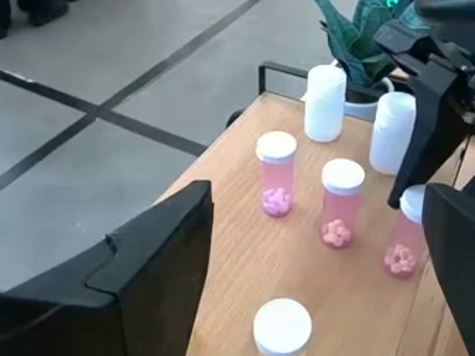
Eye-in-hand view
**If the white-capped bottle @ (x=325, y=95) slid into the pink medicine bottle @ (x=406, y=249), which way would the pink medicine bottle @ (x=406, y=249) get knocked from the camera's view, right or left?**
Right.

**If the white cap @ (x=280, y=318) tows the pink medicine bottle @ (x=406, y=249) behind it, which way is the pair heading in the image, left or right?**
Left.

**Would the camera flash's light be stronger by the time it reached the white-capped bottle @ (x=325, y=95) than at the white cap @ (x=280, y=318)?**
No.

